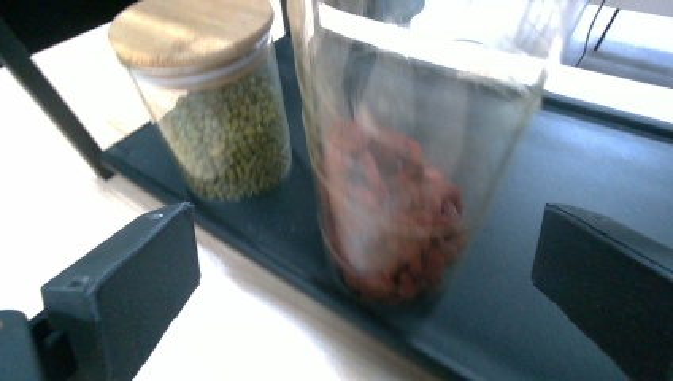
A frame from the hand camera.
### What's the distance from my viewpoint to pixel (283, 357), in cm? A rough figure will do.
Looks like 15 cm.

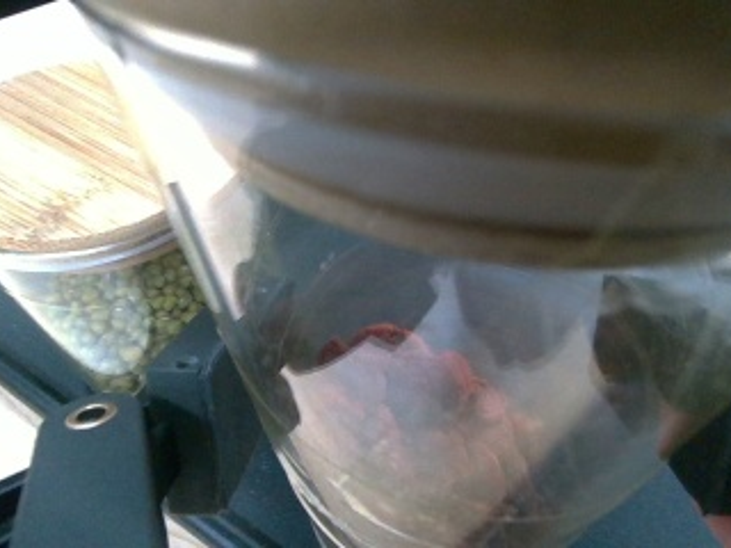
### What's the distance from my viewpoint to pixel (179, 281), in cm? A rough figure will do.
Looks like 13 cm.

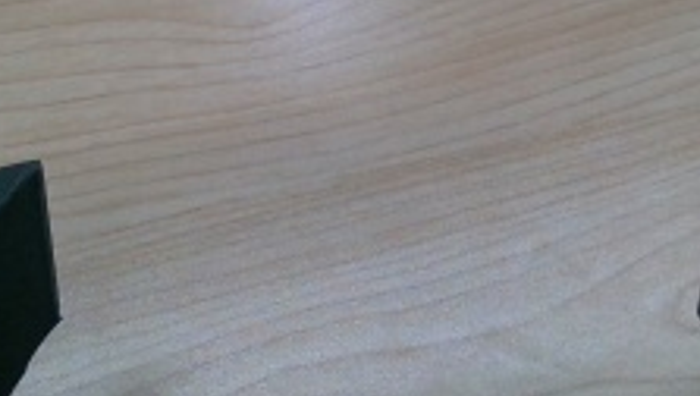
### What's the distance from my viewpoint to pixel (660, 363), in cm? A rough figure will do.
Looks like 12 cm.

